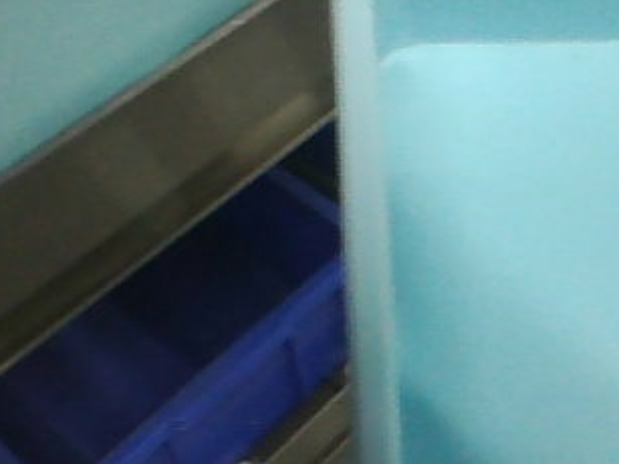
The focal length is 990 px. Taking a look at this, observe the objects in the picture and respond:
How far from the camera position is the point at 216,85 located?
1.519 ft

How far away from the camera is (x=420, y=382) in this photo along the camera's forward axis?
0.606 ft

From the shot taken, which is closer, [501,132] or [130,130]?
[501,132]

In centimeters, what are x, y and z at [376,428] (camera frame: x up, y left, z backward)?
(-2.1, -0.7, -10.4)

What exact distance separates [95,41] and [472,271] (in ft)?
0.850

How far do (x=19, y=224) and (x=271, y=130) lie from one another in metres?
0.141

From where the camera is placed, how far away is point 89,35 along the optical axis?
403 millimetres

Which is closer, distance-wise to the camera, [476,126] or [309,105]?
[476,126]

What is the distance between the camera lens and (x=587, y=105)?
0.204m

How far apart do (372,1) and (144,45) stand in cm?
31.3

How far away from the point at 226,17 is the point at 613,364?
1.029 feet

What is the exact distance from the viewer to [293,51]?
484 millimetres

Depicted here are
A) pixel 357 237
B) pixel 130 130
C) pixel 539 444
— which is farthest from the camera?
pixel 130 130

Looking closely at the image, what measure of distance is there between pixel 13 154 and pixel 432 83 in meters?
0.239

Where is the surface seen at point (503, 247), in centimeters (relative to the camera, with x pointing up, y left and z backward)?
(-0.3, -3.8, -19.2)

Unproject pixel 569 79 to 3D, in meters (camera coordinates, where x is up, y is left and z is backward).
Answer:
(0.032, -0.055, -0.210)

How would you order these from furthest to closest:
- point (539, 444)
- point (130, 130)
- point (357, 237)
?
point (130, 130)
point (539, 444)
point (357, 237)

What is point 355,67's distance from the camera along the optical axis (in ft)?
0.418

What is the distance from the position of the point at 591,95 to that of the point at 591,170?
0.062 ft

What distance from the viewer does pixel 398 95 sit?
8.59 inches

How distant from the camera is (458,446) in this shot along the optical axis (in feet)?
0.583

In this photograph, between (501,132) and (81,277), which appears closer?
(501,132)

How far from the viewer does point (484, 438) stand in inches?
6.96
